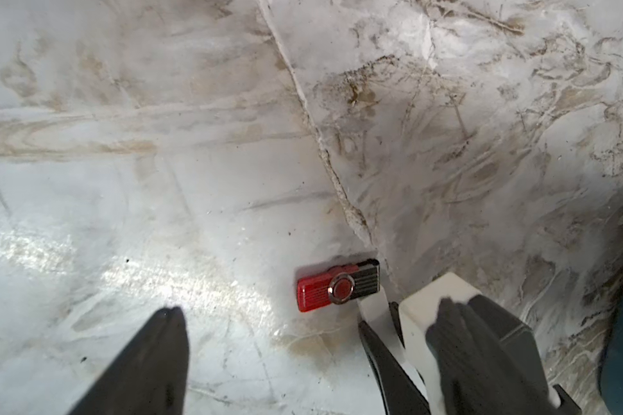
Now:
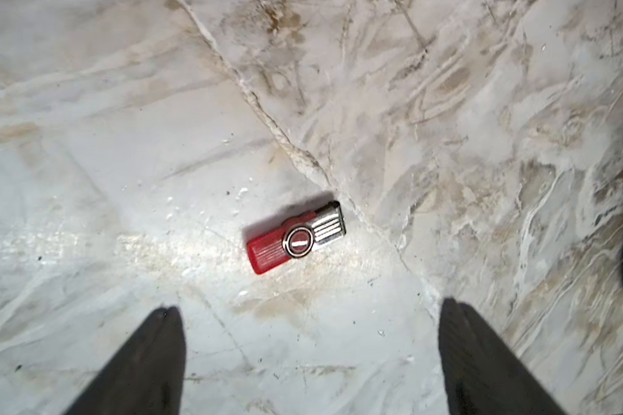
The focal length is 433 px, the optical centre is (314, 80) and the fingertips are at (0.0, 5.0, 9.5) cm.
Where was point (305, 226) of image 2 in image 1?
[346, 276]
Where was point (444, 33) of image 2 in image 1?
[483, 131]
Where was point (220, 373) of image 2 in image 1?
[248, 401]
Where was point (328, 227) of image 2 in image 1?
[363, 280]
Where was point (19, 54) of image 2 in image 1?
[156, 83]
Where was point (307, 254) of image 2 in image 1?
[343, 302]
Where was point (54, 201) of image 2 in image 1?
[151, 212]
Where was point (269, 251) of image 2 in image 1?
[312, 292]
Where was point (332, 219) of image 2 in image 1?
[368, 274]
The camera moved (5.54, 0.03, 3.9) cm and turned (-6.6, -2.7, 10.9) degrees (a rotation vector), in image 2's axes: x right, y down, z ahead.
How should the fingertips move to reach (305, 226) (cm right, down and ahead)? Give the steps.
Same point in image 1: (346, 276)
Lens distortion: small
With the camera's turn undone = (346, 276) rotated by (6.6, 2.7, -10.9) degrees = (395, 209)
Parallax in x = 395 - 305 = 90 px
Pixels from centre = 395 - 314 = 81 px
Depth = (focal length * move right - pixels from centre * move ahead) / parallax = (433 * 5.54 - 81 * 3.9) / 90 = (2398.82 - 315.9) / 90 = 2082.92 / 90 = 23.1 cm
Right of the camera ~ -0.4 cm
Down from the camera ~ 7.3 cm
From the fingertips = (right, down, depth) - fingertips = (-0.4, 7.3, 23.1) - (0.0, 5.0, 9.5) = (-0.4, 2.3, 13.6) cm
Would closing now pinch that exact spot? no
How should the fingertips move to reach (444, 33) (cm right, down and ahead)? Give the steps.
Same point in image 1: (483, 131)
Lens distortion: small
With the camera's turn undone = (483, 131) rotated by (6.6, 2.7, -10.9) degrees = (508, 46)
Parallax in x = 508 - 444 = 64 px
Pixels from centre = 508 - 314 = 194 px
Depth = (focal length * move right - pixels from centre * move ahead) / parallax = (433 * 5.54 - 194 * 3.9) / 64 = (2398.82 - 756.6) / 64 = 1642.22 / 64 = 25.7 cm
Right of the camera ~ 7.8 cm
Down from the camera ~ -2.6 cm
From the fingertips = (right, down, depth) - fingertips = (7.8, -2.6, 25.7) - (0.0, 5.0, 9.5) = (7.8, -7.6, 16.2) cm
Would closing now pinch that exact spot? no
